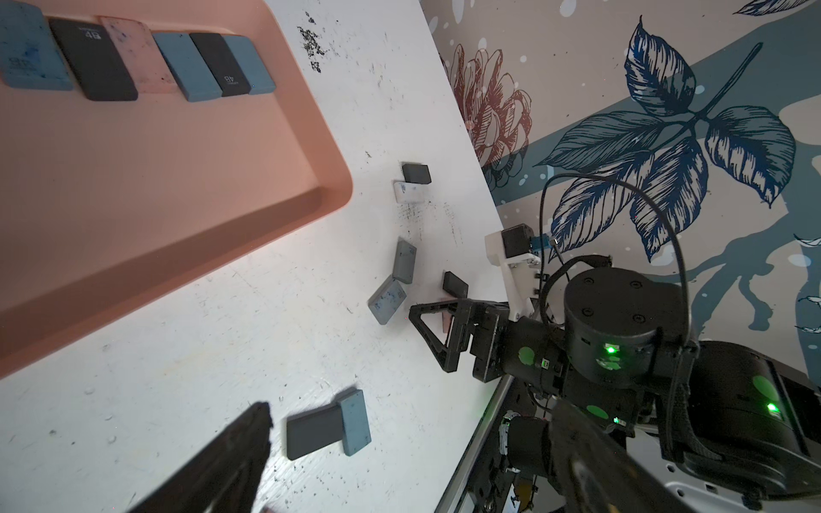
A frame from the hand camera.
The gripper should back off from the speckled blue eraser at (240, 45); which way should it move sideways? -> right
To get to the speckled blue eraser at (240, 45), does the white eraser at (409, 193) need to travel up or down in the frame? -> up
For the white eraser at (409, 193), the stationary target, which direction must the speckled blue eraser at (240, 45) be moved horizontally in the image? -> right
